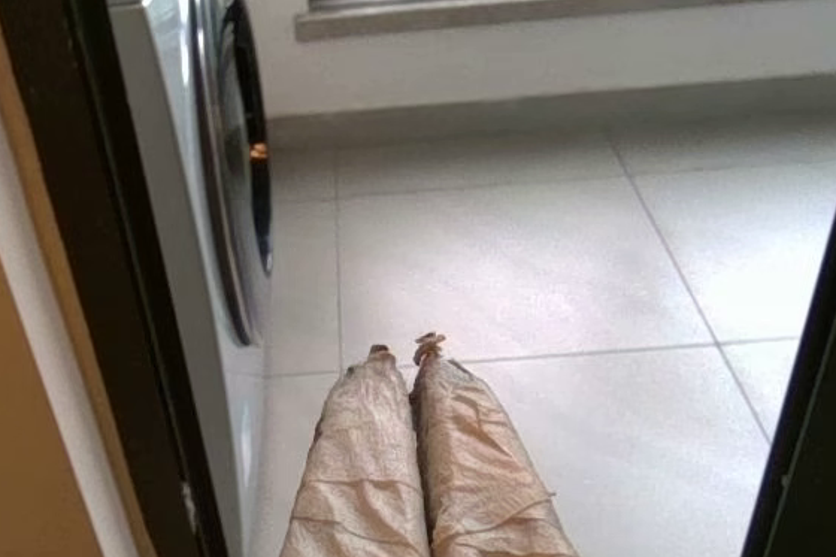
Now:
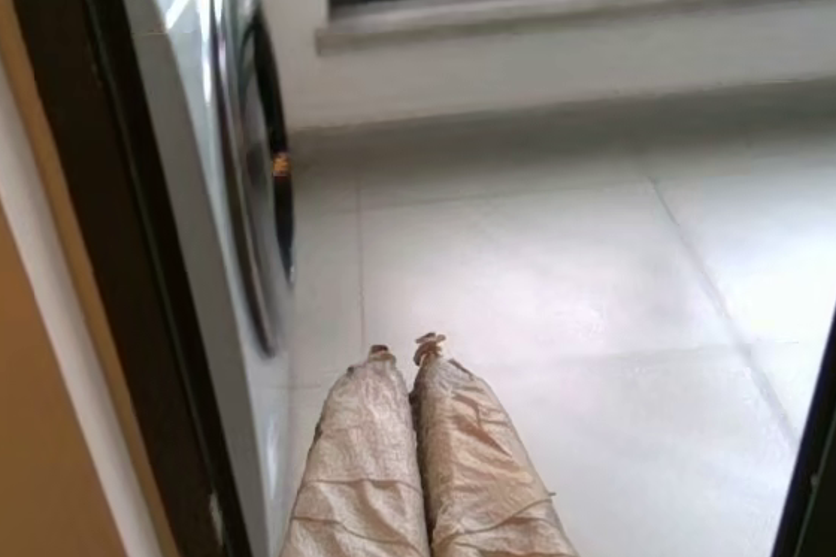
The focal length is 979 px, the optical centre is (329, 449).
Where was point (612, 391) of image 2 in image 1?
[588, 385]
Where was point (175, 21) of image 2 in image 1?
[152, 0]
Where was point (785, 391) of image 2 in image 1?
[759, 388]
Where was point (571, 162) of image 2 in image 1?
[549, 154]
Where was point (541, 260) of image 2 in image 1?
[518, 253]
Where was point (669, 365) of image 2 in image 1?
[644, 359]
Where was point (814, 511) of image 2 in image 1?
[786, 507]
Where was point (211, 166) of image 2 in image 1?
[188, 150]
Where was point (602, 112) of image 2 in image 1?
[581, 106]
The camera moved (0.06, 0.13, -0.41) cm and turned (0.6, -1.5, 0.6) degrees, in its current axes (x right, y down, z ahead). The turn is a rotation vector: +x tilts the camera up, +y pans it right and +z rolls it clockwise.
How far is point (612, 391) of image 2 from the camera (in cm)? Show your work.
In image 1: (588, 385)
Lens distortion: small
Without the rotation = (588, 385) rotated by (-0.6, 1.5, -0.6) degrees = (615, 392)
Disparity in x = 615 - 612 = 3 px, too small to triangulate
Estimated depth: about 133.9 cm
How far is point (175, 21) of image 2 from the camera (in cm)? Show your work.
In image 1: (152, 0)
Lens distortion: small
Without the rotation = (152, 0) rotated by (-0.6, 1.5, -0.6) degrees = (175, 16)
Disparity in y = 16 - 21 = -5 px, too small to triangulate
Estimated depth: about 74.5 cm
